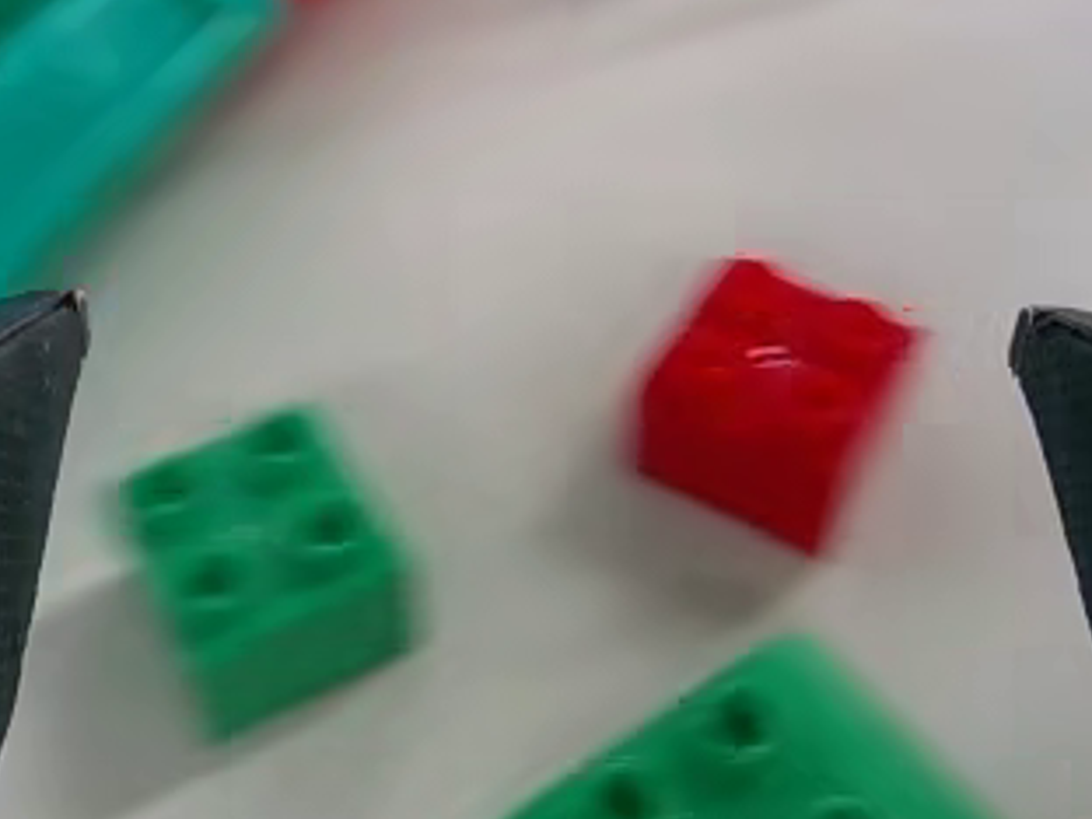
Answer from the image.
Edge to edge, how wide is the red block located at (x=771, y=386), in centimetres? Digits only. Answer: 2.9
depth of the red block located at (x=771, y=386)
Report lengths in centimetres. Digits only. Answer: 18.7
